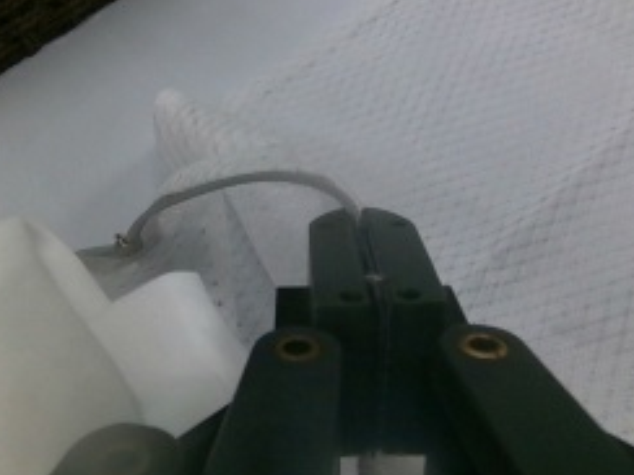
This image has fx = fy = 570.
Input: How far into the scene is the point at <409, 333>, counting from the camera in cm?
Output: 8.3 cm
Input: How far into the scene is the point at <359, 294>, counting from the camera in cm?
Output: 8.5 cm
Input: How far into the scene is the point at <45, 172>, counting from the camera in cm?
Output: 26.2 cm
Input: How far into the scene is the point at <372, 229>, counting from the camera in cm?
Output: 11.2 cm
Input: How far into the scene is the point at <170, 6>, counting from the camera in cm?
Output: 30.7 cm
Input: How far into the scene is the point at <9, 92>, counting from the camera in cm?
Output: 29.2 cm
Input: Estimate depth: the point at <268, 362>. [cm]
Output: 7.1 cm
